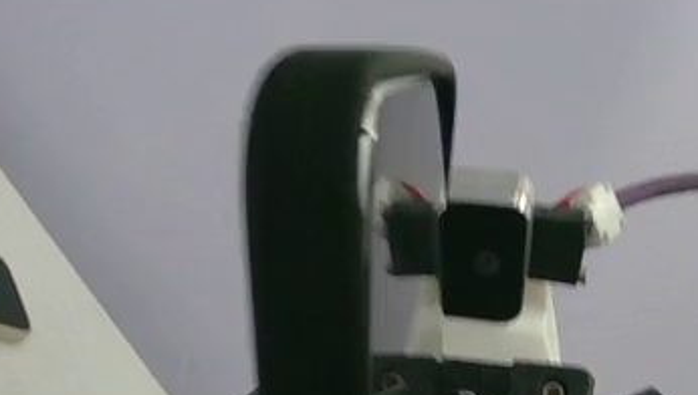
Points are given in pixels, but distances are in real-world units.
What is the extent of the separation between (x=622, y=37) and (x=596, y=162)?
106 millimetres

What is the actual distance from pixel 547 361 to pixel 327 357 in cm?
19.3

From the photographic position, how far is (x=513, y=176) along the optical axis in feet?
0.879

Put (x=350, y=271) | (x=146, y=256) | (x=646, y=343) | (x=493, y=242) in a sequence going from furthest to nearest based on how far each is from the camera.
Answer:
(x=146, y=256), (x=646, y=343), (x=493, y=242), (x=350, y=271)

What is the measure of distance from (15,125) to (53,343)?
26.0cm

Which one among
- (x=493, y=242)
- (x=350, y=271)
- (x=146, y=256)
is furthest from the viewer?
(x=146, y=256)

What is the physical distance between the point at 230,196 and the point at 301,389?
2.341 ft

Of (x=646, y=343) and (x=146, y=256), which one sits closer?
(x=646, y=343)

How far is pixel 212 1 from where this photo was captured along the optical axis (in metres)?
0.796

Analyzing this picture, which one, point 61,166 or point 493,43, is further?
point 61,166

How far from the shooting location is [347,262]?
8.1 cm

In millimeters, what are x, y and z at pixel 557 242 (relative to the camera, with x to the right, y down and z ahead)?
(63, 14, 259)

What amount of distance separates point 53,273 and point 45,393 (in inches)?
5.77

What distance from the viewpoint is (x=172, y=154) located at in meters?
0.799

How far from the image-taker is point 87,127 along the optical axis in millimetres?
811

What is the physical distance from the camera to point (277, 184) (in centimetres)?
8.1

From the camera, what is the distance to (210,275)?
2.597 feet

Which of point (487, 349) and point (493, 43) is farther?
point (493, 43)

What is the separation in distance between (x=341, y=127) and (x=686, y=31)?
725 millimetres

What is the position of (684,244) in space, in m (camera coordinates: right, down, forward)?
(0.289, 0.041, 0.735)

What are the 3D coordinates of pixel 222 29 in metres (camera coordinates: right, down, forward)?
(-0.109, -0.145, 0.794)

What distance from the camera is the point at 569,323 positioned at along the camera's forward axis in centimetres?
74.7

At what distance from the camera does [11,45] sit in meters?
0.823
